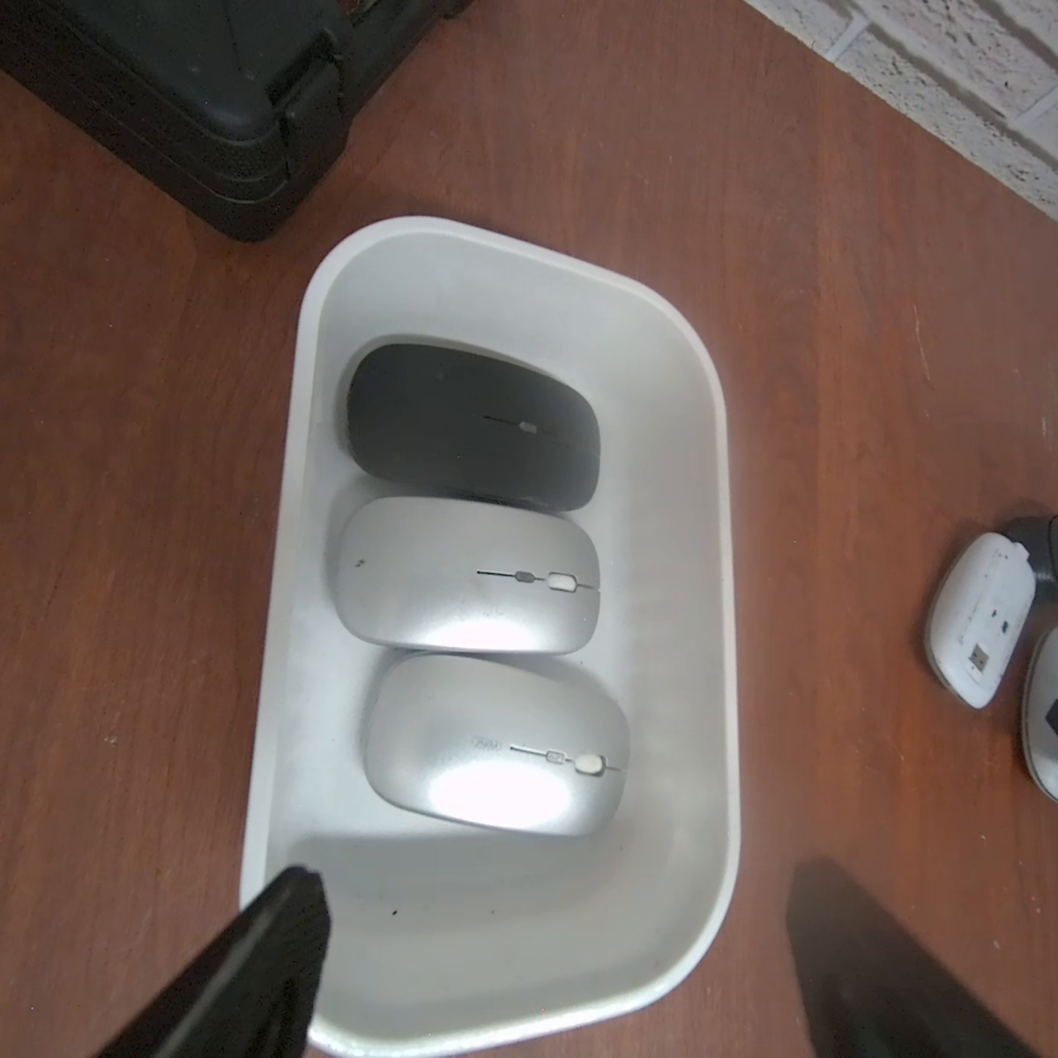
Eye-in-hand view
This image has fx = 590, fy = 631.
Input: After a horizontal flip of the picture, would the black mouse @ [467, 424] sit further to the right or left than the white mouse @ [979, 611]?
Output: right
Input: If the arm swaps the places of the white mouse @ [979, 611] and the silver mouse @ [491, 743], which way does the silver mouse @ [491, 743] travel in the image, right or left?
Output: right
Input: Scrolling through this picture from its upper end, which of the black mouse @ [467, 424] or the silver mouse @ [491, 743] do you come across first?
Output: the black mouse
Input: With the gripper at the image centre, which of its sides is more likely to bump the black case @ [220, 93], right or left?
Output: left
